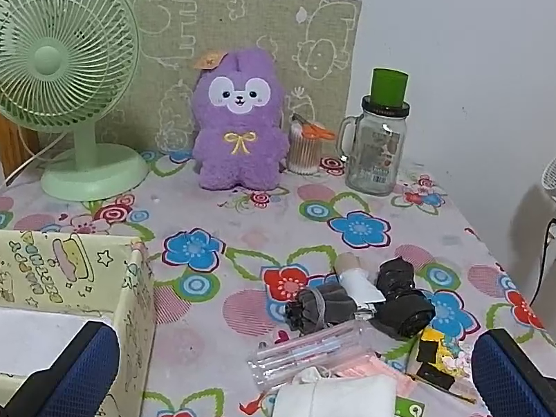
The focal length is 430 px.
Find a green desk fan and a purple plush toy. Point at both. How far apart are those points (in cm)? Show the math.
Green desk fan: at (55, 46), depth ≈ 40.1 cm
Purple plush toy: at (240, 96), depth ≈ 59.9 cm
Difference in the image plane ≈ 19.2 cm
Depth difference = 59.9 - 40.1 = 19.8 cm
Straight-line distance = √(difference in the image plane² + depth difference²) = √(19.2² + 19.8²) = 27.6 cm
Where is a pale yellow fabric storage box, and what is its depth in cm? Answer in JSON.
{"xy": [98, 277], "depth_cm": 32.9}
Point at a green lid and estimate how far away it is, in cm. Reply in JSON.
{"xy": [390, 84], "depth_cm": 57.2}
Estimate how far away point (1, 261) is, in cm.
30.9
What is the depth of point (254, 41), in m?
0.649
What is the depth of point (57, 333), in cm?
32.7
